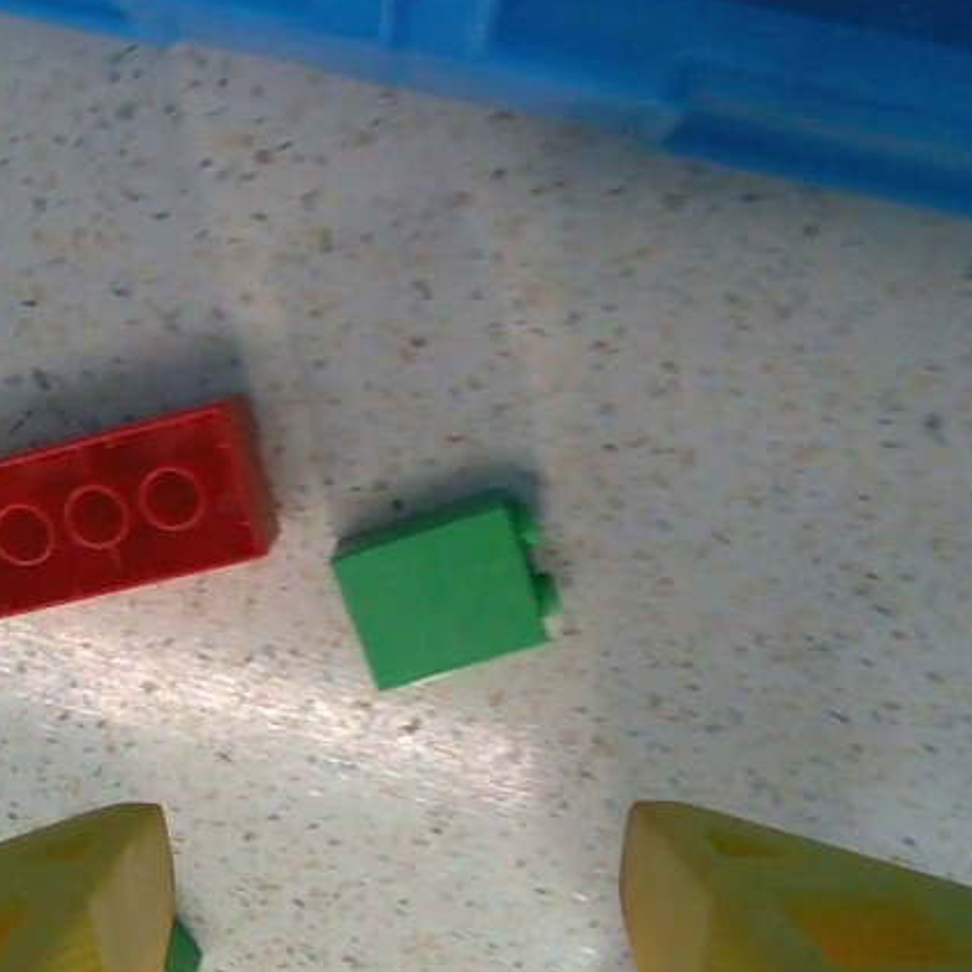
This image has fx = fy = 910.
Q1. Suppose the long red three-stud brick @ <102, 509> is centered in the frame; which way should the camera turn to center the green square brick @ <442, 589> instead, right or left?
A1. right

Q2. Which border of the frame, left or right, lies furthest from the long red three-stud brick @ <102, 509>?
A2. right

